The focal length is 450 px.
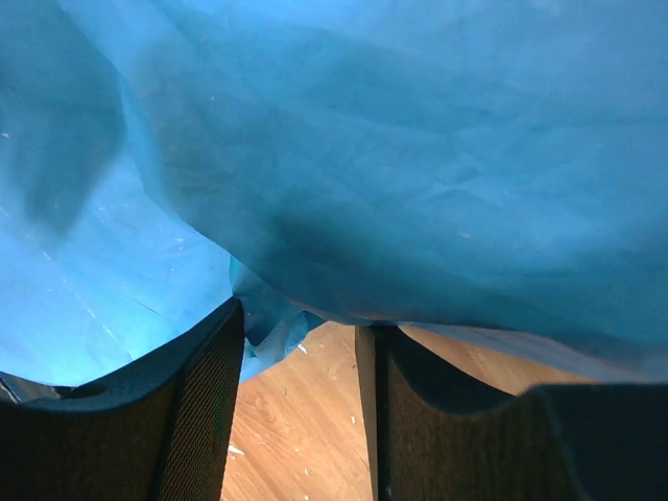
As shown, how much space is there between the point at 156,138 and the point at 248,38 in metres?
0.049

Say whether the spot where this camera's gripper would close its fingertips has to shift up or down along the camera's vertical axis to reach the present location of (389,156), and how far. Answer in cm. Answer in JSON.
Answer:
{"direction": "up", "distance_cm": 4.4}

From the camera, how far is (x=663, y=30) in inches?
3.43

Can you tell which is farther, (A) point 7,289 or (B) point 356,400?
(A) point 7,289

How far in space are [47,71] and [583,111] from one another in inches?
6.48

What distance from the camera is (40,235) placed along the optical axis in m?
0.188

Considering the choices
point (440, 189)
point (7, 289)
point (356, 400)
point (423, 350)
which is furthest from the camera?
point (7, 289)

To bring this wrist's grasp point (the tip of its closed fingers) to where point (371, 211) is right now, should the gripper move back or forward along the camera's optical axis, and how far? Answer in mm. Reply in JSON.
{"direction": "back", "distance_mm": 20}

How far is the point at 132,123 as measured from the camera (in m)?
0.148

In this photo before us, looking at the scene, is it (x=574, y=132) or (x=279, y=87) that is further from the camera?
(x=279, y=87)

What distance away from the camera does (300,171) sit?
13.3cm

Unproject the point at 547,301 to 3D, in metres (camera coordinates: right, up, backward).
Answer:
(0.056, -0.013, -0.120)

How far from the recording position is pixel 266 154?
0.135m

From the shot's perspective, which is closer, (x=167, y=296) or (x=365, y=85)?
(x=365, y=85)

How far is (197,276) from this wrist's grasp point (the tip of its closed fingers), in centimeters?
4.6

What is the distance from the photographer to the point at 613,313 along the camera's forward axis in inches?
4.53

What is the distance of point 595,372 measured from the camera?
12.4cm

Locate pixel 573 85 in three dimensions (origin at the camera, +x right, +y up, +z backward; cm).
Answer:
(5.2, 3.6, -9.8)

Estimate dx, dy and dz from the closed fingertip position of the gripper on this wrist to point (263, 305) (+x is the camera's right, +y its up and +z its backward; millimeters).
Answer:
(-14, 0, -6)

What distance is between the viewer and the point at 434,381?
7.9cm

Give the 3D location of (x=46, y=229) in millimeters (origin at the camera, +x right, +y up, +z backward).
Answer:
(-122, 9, -184)

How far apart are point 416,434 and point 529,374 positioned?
90 millimetres

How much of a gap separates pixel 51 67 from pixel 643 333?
0.196m

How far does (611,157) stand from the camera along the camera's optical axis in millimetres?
102

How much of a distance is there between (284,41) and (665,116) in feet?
0.293

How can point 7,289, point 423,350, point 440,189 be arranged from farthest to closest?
point 7,289
point 440,189
point 423,350
